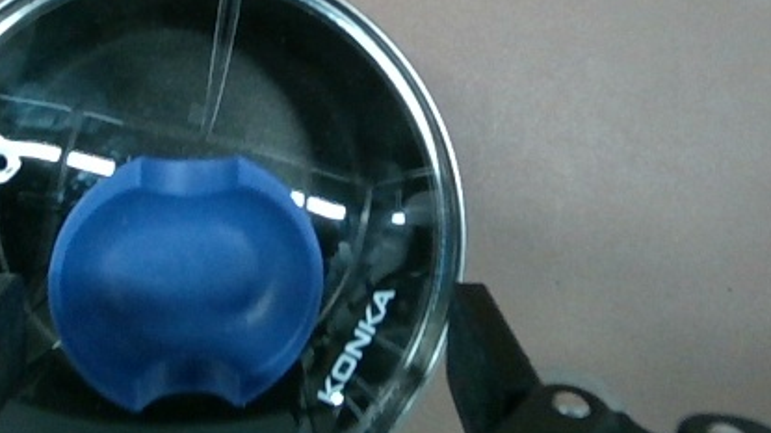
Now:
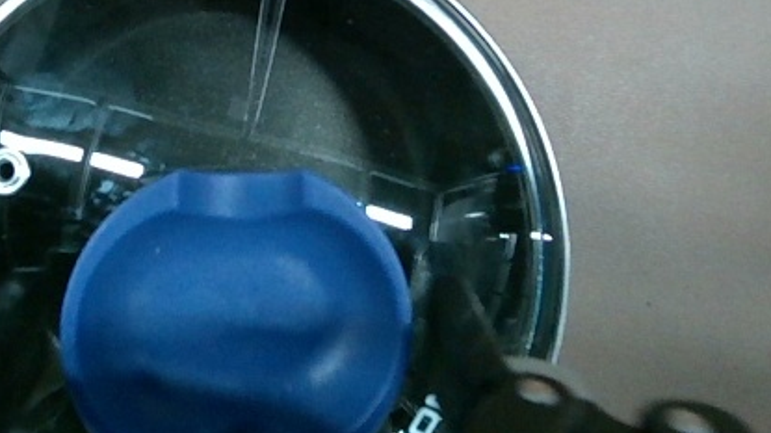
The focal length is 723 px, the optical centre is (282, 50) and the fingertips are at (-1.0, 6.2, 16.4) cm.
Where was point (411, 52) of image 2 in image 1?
[345, 67]
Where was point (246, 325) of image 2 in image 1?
[194, 279]
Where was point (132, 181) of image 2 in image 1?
[104, 176]
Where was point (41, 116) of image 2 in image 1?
[28, 117]
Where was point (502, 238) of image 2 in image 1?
[413, 218]
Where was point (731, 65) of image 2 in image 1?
[628, 75]
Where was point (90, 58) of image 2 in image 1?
[68, 69]
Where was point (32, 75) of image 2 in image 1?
[20, 84]
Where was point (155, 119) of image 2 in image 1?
[124, 124]
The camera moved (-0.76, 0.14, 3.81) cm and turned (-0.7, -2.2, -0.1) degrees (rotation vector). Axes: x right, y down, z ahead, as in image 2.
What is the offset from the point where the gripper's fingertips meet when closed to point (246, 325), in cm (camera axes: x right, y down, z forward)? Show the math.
Match in image 1: (194, 279)
Lens distortion: small
Without the rotation = (194, 279) rotated by (0.7, 2.2, 0.1) degrees = (222, 268)
Parallax in y = 268 − 325 = -57 px
Pixels from centre = 268 − 50 = 218 px
Depth = (focal length × move down − pixels from centre × move ahead) / parallax = (723 × 0.14 − 218 × 3.81) / (-57) = (101.22 − 830.58) / (-57) = -729.36 / (-57) = 12.8 cm
Right of the camera = (x − centre x) × depth / focal length = (246 − 282) × 12.8 / 723 = -0.6 cm
Down from the camera = (y − centre y) × depth / focal length = (325 − 50) × 12.8 / 723 = 4.9 cm
From the fingertips = (right, down, depth) − fingertips = (-0.6, 4.9, 12.8) − (-1.0, 6.2, 16.4) = (0.4, -1.3, -3.6) cm
Between the fingers? maybe
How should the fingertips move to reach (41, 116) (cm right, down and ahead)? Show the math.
Match in image 1: (28, 117)
Lens distortion: small, but there's too little parallax to triangulate reliably
Depth ≈ 21.3 cm
Right of the camera = (x − centre x) × depth / focal length = (41 − 282) × 21.3 / 723 = -7.1 cm
Down from the camera = (y − centre y) × depth / focal length = (116 − 50) × 21.3 / 723 = 1.9 cm
From the fingertips = (right, down, depth) − fingertips = (-7.1, 1.9, 21.3) − (-1.0, 6.2, 16.4) = (-6.1, -4.3, 4.9) cm
Between the fingers? no
